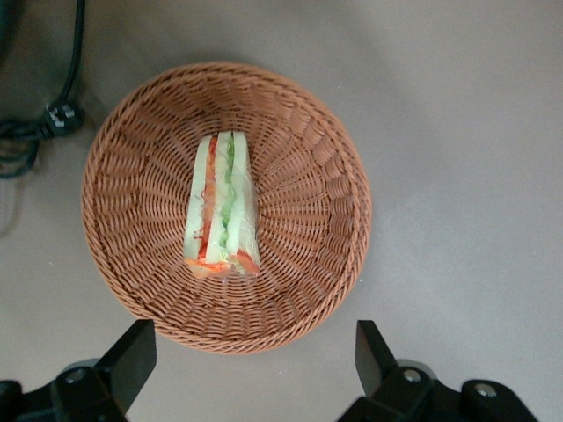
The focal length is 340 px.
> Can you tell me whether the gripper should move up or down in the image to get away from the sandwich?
down
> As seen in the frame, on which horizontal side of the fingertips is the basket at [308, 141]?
right
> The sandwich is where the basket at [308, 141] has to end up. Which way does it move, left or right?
left
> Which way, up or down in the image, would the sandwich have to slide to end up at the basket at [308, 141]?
up
